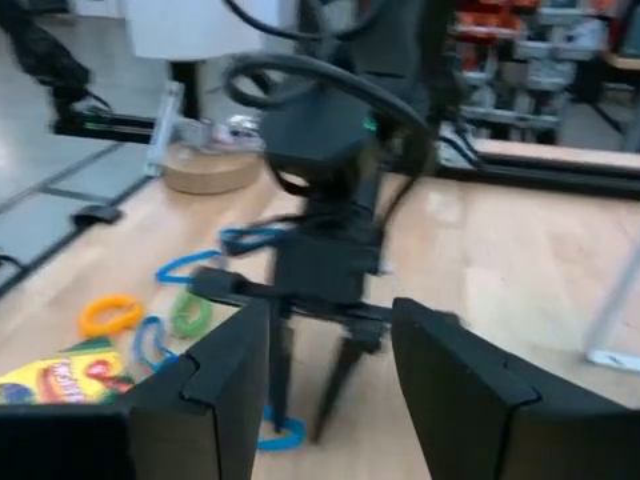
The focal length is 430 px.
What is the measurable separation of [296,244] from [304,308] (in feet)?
0.175

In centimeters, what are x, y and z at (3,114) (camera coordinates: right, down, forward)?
(-272.5, -108.7, 348.1)

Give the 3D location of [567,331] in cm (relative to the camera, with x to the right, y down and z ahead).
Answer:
(21.2, 7.9, 38.5)

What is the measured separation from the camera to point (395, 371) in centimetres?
33.9

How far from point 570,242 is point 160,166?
20.73 inches

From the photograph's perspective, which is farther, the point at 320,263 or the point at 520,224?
the point at 520,224

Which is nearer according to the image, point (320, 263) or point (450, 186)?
point (320, 263)

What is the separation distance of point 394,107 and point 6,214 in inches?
101.93

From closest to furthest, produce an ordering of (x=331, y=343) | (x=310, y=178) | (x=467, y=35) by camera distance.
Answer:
(x=310, y=178) → (x=331, y=343) → (x=467, y=35)

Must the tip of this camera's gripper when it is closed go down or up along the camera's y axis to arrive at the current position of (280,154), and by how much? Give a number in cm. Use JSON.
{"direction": "up", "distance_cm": 6.6}

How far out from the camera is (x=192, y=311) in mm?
378

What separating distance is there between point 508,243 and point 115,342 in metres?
0.420

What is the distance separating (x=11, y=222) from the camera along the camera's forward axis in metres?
2.109

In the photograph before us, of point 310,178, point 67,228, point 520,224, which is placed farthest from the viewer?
point 520,224

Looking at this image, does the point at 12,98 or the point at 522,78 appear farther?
the point at 12,98

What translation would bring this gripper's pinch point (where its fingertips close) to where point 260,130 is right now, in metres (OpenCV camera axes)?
(-0.036, -0.081, 0.131)

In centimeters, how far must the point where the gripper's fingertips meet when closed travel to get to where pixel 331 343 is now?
26.0

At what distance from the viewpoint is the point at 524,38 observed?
6.359 feet

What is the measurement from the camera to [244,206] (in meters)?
0.550

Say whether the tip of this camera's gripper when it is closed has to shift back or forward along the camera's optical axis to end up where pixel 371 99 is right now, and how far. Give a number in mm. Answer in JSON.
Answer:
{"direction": "forward", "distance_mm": 125}

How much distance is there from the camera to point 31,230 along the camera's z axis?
6.736 ft

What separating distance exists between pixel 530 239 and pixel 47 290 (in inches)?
20.36

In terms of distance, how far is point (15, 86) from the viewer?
4.134 m

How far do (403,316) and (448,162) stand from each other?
58.0 centimetres

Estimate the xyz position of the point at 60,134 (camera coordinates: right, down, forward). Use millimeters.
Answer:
(-476, -195, 752)

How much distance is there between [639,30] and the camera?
5.806 ft

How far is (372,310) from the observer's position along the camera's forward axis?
0.954ft
